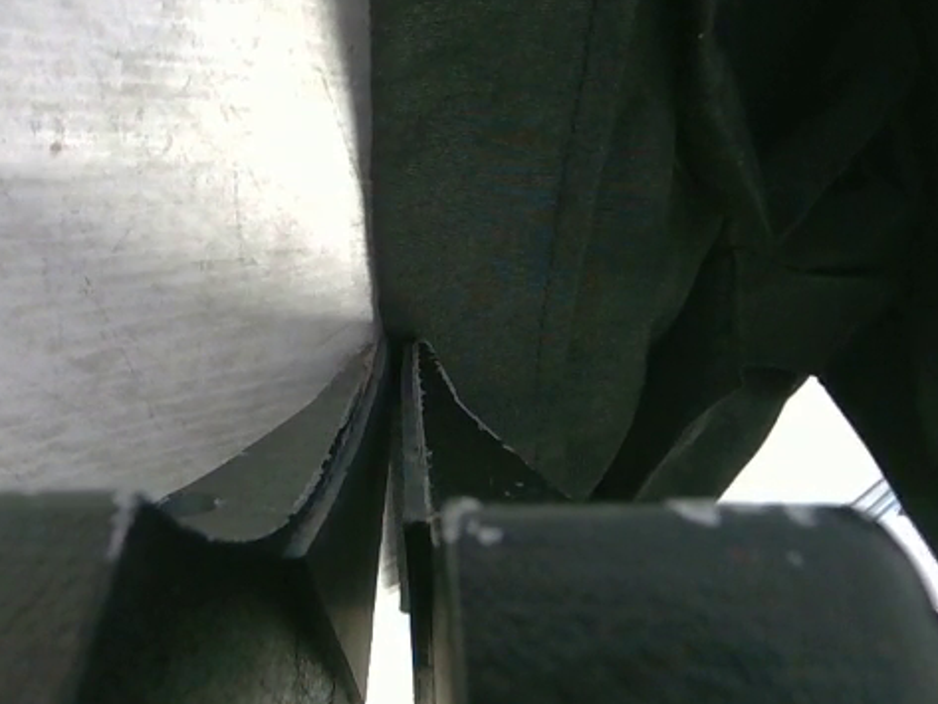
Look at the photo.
Query: my fingertips and the black fabric @ column 716, row 74, less than 5.9 centimetres apart?
Result: No
